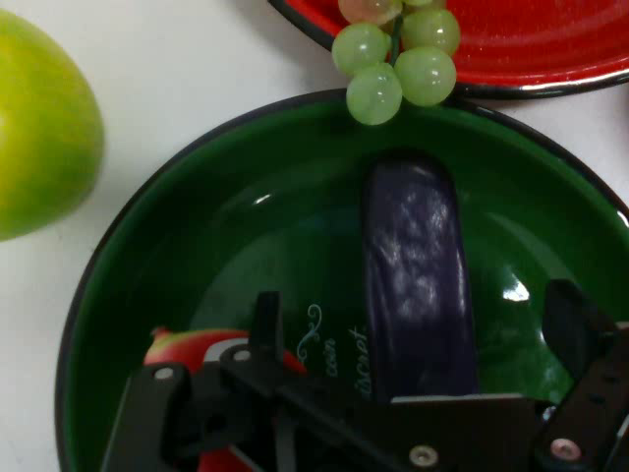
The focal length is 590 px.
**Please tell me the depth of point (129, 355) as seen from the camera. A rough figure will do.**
23 centimetres.

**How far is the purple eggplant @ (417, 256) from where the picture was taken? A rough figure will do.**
20 centimetres.

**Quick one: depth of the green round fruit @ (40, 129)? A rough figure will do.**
19 centimetres.

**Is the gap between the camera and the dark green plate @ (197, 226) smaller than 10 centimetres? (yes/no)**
No.

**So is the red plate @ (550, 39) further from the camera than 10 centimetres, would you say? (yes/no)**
Yes.

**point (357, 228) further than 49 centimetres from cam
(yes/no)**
No.

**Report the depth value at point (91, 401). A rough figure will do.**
21 centimetres.

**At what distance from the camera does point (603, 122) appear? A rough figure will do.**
23 centimetres.

